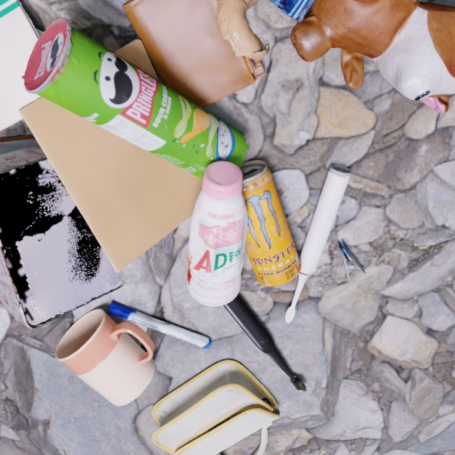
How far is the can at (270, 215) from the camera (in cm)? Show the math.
Edges: (244, 162), (282, 285)
Actual span across the view ≈ 15.2 cm
Span in the image = √((282 − 244)² + (285 − 162)²) = 129 px
Focal length ≈ 590 px
Depth = focal length × actual span ÷ span in the image = 590 × 15.2 ÷ 129 = 69.5 cm
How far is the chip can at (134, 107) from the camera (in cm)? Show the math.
Edges: (38, 38), (239, 166)
Actual span across the view ≈ 23.7 cm
Span in the image = √((239 − 38)² + (166 − 38)²) = 238 px
Depth = focal length × actual span ÷ span in the image = 590 × 23.7 ÷ 238 = 58.8 cm
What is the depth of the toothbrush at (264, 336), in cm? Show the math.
Edges: (232, 300), (304, 390)
Actual span across the view ≈ 15.6 cm
Span in the image = √((304 − 232)² + (390 − 300)²) = 115 px
Depth = focal length × actual span ÷ span in the image = 590 × 15.6 ÷ 115 = 80.0 cm
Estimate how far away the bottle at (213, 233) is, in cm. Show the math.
Edges: (224, 160), (210, 307)
Actual span across the view ≈ 16.6 cm
Span in the image = √((224 − 210)² + (307 − 160)²) = 148 px
Depth = focal length × actual span ÷ span in the image = 590 × 16.6 ÷ 148 = 66.2 cm
